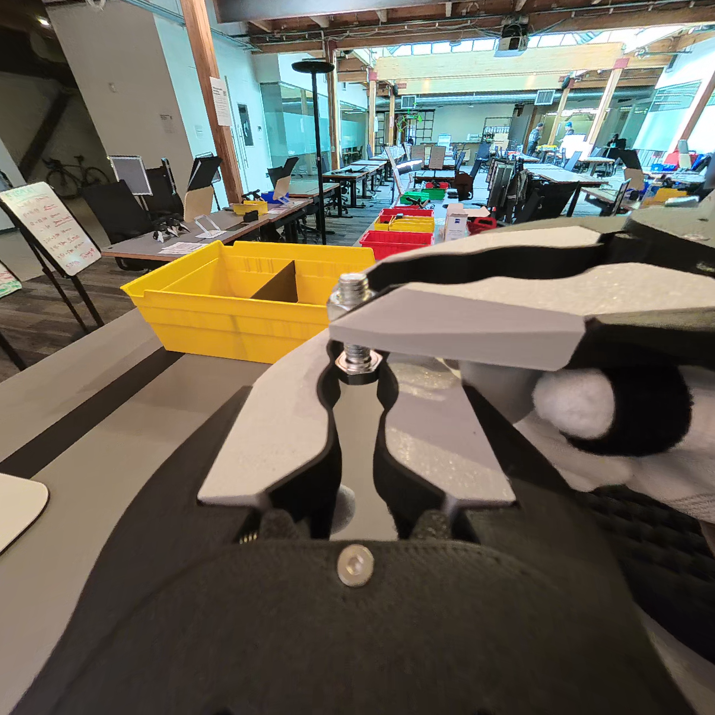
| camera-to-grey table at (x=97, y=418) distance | 0.33 m |
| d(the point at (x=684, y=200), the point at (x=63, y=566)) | 4.49 m |
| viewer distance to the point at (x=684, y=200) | 2.82 m |
